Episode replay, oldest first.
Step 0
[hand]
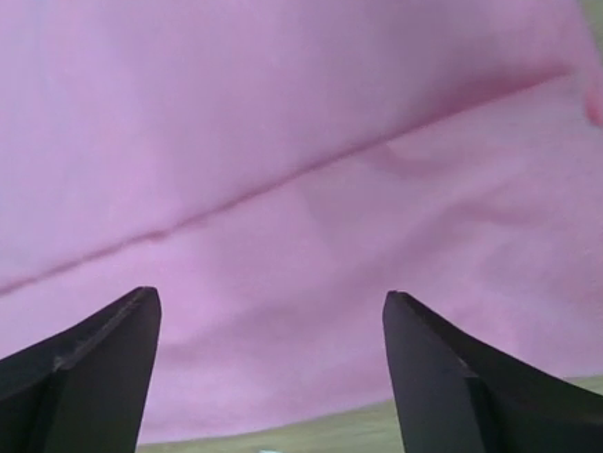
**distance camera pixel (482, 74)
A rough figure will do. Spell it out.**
twenty centimetres

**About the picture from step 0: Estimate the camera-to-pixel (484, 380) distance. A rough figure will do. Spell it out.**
eight centimetres

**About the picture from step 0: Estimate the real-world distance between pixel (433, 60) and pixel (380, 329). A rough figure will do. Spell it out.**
twelve centimetres

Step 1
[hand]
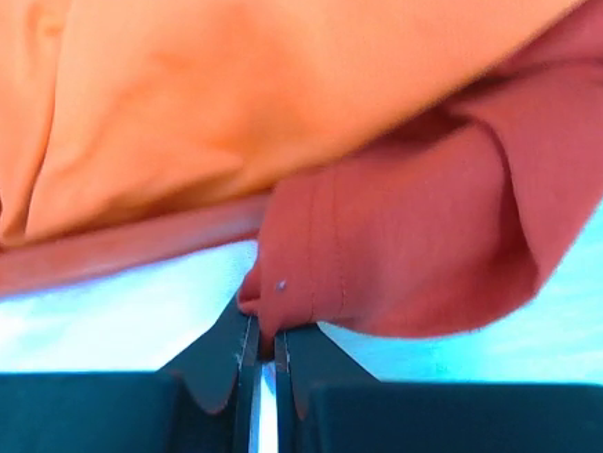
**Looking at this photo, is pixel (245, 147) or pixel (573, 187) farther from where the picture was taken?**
pixel (245, 147)

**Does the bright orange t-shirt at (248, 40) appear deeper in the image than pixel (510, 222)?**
yes

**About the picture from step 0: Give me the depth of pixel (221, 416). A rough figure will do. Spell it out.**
thirty centimetres

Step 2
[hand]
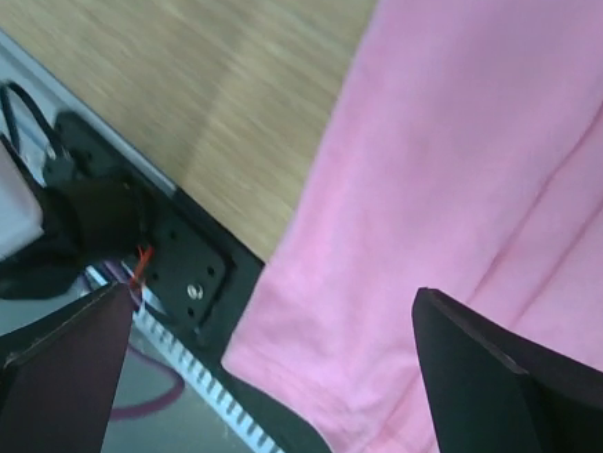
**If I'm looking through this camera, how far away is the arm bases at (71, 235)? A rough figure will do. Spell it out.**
thirty-two centimetres

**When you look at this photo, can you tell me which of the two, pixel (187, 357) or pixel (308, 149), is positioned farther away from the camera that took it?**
pixel (187, 357)

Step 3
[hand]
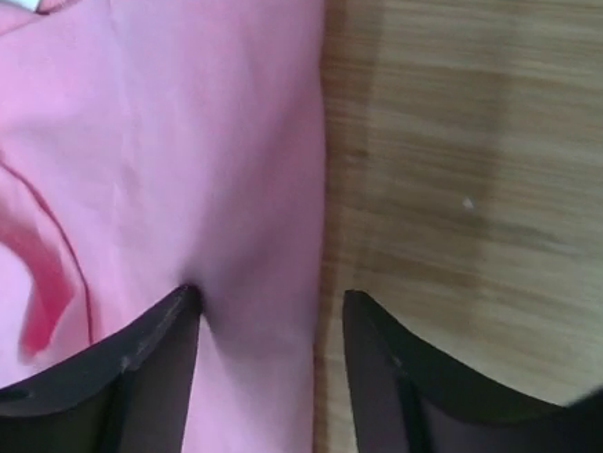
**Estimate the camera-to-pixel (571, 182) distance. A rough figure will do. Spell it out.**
thirteen centimetres

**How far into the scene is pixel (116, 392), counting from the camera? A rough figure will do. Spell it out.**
eight centimetres

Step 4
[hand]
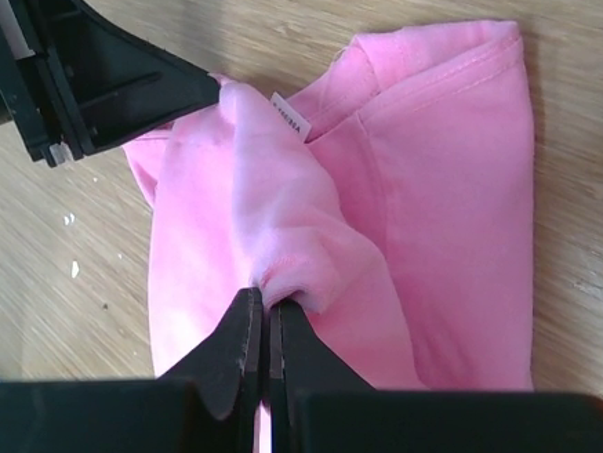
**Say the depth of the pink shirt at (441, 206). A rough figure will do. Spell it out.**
twenty-two centimetres

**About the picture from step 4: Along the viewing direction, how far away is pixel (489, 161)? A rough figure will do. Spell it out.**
twenty-one centimetres

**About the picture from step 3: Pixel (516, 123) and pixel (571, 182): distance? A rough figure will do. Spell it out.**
two centimetres

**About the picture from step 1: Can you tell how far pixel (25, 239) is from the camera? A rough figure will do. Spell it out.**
twenty-one centimetres

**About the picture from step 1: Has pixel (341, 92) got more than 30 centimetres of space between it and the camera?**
no

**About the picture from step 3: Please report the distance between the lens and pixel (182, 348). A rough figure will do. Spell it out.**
twelve centimetres

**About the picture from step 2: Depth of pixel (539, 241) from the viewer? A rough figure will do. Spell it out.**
twenty-six centimetres

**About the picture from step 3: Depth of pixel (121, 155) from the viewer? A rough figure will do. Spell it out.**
sixteen centimetres

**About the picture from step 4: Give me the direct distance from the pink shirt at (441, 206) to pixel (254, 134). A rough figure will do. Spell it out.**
eight centimetres

